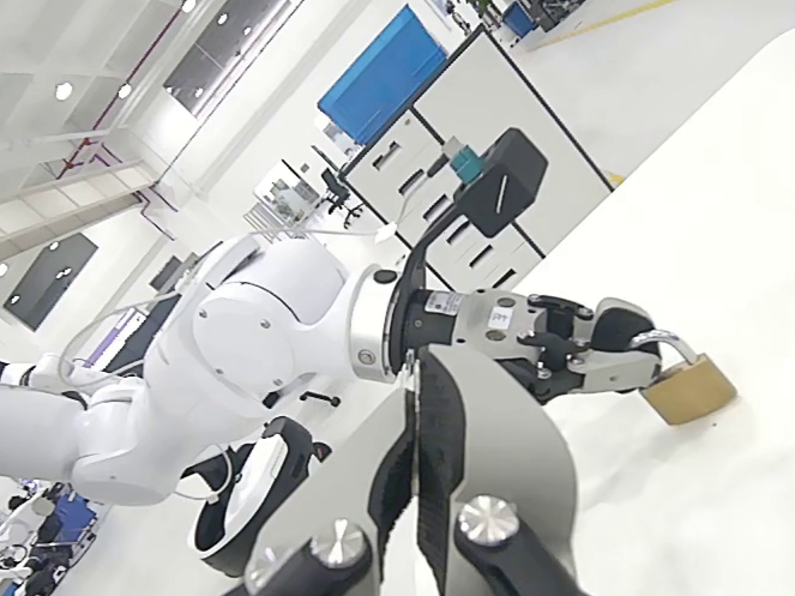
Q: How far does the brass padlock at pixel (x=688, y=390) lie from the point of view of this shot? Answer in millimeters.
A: about 338 millimeters
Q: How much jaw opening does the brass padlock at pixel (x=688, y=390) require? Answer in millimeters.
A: about 42 millimeters
